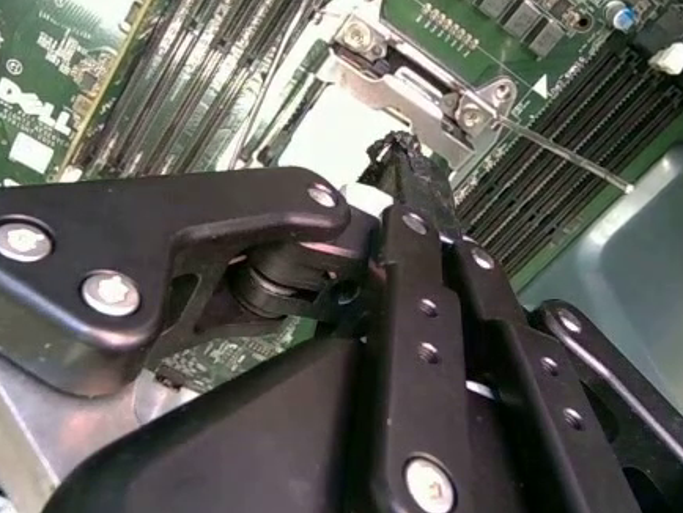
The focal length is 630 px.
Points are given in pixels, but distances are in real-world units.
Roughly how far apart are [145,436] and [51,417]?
13 millimetres

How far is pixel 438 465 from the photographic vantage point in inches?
2.69

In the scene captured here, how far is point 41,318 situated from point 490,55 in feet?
0.558

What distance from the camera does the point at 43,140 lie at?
223 mm

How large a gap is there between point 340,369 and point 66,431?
35 mm

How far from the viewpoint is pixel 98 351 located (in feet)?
0.225

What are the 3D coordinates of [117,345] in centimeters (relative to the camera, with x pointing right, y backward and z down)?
(-2.4, -6.9, 1.0)

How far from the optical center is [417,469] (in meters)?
0.066

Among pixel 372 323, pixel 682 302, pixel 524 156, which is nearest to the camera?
pixel 372 323

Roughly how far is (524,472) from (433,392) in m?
0.018

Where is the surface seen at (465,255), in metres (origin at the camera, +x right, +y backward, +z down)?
(0.026, -0.130, 0.000)

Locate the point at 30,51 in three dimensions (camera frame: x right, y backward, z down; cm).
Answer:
(-10.3, -20.4, -6.8)

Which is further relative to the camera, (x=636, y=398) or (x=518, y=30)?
(x=518, y=30)

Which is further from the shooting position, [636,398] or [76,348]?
[636,398]

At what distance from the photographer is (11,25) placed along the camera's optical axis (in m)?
0.200

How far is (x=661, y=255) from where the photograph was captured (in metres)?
0.205

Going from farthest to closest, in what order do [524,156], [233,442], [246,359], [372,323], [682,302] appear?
[246,359], [524,156], [682,302], [372,323], [233,442]

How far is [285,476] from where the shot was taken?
0.068 meters

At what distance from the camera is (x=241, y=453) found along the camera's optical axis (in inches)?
2.66

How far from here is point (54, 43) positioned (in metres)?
0.202

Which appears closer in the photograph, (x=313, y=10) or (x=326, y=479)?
(x=326, y=479)

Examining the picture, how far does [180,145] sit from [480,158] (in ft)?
0.349

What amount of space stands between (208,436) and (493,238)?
18.6 centimetres
